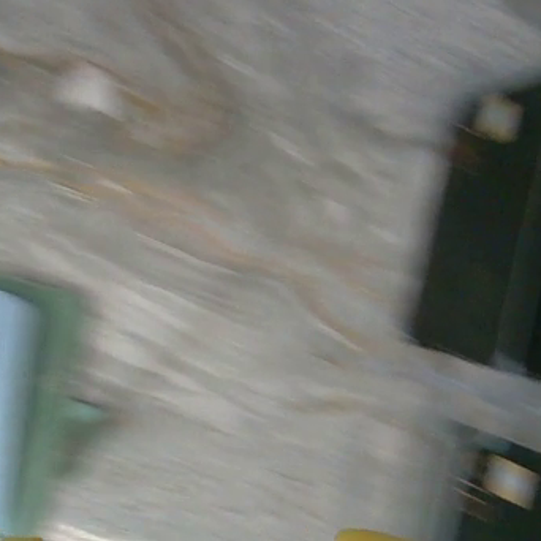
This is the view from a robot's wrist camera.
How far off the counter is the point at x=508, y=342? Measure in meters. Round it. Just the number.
0.05
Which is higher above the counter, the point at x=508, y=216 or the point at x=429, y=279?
point at x=508, y=216
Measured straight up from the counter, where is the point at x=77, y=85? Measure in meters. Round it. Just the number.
0.00
